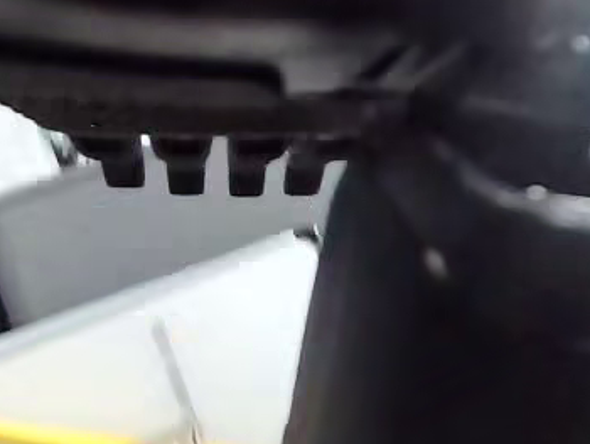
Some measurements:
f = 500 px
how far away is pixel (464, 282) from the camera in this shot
About 0.051 m.
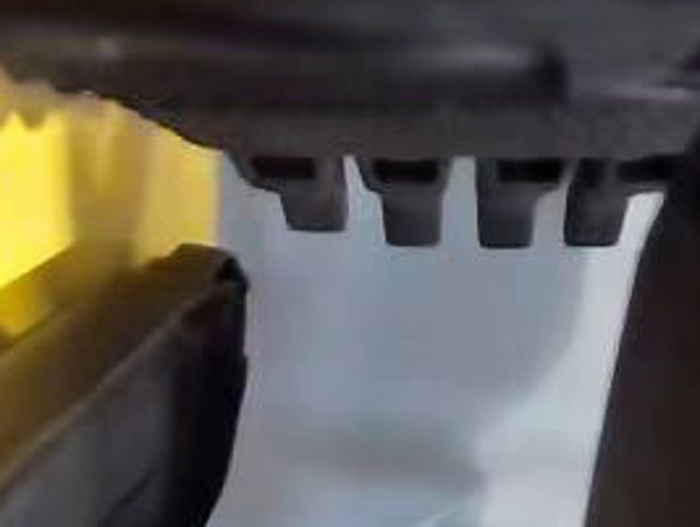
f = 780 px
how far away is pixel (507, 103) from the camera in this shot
About 0.057 m.
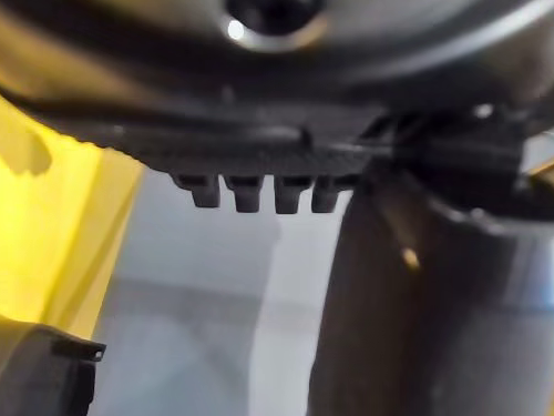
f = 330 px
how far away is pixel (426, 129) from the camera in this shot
About 0.054 m.
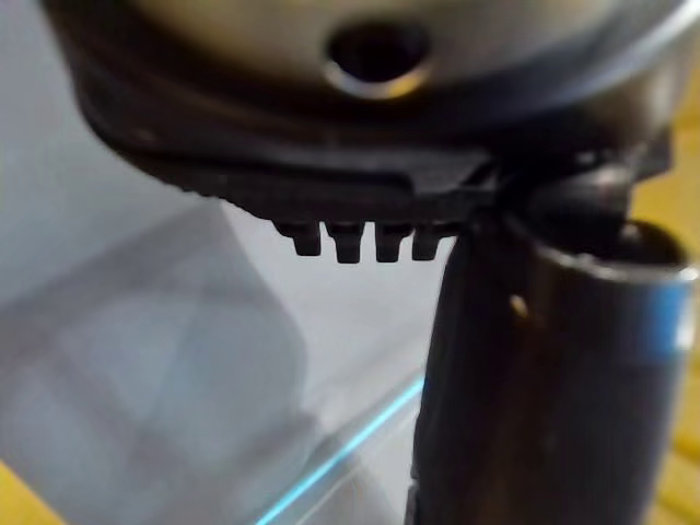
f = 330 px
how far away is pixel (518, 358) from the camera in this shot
About 0.045 m.
